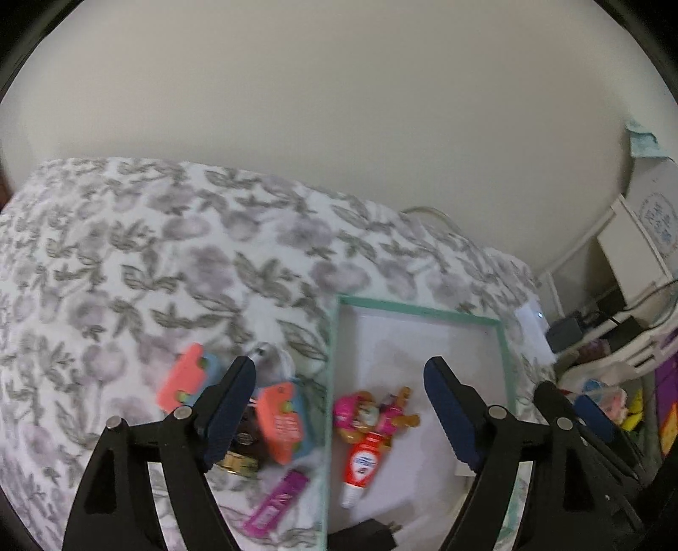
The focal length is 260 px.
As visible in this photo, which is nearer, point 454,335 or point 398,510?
point 398,510

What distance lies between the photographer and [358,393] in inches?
8.79

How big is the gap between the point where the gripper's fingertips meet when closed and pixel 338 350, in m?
0.131

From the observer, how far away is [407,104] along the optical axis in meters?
0.287

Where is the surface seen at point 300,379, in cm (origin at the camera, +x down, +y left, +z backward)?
(8.5, 3.6, -23.9)

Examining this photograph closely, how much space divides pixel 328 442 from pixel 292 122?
40.6 centimetres

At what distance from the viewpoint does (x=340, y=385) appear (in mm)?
242

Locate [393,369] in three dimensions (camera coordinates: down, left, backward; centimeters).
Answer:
(8.3, -5.8, -26.3)

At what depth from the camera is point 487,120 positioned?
0.277 meters

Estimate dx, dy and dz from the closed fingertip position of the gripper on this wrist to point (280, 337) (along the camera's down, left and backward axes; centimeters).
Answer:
(1.1, 5.7, -12.5)

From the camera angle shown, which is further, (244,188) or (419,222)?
(419,222)

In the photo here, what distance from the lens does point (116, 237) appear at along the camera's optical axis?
10.01 inches

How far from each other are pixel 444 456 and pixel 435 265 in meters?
0.260

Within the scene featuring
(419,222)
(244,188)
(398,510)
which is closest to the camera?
(398,510)

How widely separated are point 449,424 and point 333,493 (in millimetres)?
176

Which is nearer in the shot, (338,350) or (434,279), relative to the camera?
(338,350)

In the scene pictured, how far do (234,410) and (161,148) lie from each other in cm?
50.1

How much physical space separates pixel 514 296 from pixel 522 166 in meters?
0.230

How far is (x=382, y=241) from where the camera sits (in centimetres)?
35.9

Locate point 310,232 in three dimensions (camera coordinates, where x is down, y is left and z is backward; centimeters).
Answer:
(-7.8, 3.6, -33.5)

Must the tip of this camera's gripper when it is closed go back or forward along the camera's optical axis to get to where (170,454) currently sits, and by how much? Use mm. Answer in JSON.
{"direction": "back", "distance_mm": 80}

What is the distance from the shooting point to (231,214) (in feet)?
1.044

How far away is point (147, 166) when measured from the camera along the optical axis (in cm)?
33.2

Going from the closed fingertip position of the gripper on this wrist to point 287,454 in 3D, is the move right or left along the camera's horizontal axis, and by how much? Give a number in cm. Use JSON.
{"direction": "left", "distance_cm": 4.1}

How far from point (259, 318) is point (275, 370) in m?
0.056

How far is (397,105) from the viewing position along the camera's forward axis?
291mm

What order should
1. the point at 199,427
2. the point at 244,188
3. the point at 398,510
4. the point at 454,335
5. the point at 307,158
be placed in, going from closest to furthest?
the point at 199,427
the point at 398,510
the point at 454,335
the point at 244,188
the point at 307,158
